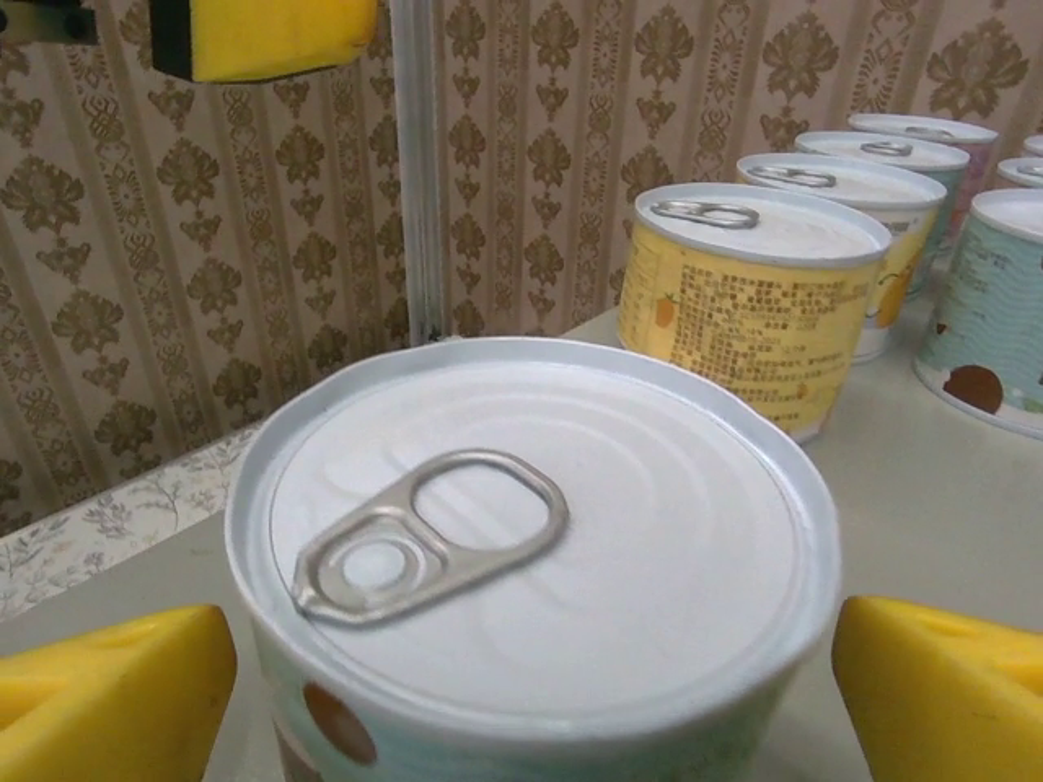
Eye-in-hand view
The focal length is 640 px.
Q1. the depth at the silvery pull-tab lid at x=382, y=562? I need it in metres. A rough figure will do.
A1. About 0.07m.

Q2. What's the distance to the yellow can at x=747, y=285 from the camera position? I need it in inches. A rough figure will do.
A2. About 7in.

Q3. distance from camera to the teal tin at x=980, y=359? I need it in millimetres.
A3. About 210mm.

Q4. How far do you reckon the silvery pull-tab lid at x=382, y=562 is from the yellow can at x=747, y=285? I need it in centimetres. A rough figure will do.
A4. About 13cm.

